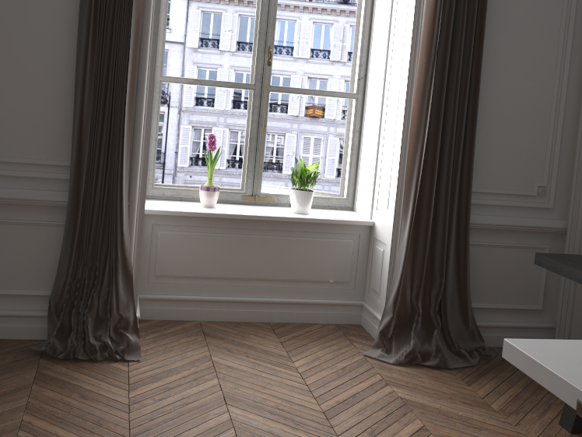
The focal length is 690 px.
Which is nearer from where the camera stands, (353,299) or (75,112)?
(75,112)

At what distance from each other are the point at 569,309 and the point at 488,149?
3.62ft

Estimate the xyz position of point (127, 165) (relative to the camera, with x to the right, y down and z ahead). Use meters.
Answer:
(-0.87, -0.28, 3.63)

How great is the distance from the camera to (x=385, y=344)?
4.11 meters

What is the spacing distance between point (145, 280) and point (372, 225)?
1.48 meters

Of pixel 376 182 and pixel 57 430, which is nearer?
pixel 57 430

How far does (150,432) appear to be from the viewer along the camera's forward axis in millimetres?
2953

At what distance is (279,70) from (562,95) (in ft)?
12.1

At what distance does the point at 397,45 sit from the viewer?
421 cm

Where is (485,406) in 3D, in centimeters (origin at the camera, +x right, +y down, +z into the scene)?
(96, 92, 359)

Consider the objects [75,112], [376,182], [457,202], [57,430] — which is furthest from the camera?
[376,182]

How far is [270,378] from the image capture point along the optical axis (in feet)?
11.9

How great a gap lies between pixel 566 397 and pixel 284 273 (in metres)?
2.66

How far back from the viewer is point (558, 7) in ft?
13.8

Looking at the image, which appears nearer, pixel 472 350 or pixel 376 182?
pixel 472 350

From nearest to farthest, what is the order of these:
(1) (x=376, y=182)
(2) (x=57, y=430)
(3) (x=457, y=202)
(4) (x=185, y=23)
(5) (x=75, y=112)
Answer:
(2) (x=57, y=430), (5) (x=75, y=112), (3) (x=457, y=202), (1) (x=376, y=182), (4) (x=185, y=23)

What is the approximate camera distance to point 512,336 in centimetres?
450

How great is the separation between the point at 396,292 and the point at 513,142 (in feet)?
3.91

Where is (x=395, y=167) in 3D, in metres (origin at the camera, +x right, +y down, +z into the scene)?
(0.63, -0.31, 4.19)

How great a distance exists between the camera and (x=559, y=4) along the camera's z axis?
4198 mm

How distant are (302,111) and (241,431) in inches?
194

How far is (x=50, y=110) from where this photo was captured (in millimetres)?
3607

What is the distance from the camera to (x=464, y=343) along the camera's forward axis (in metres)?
4.24
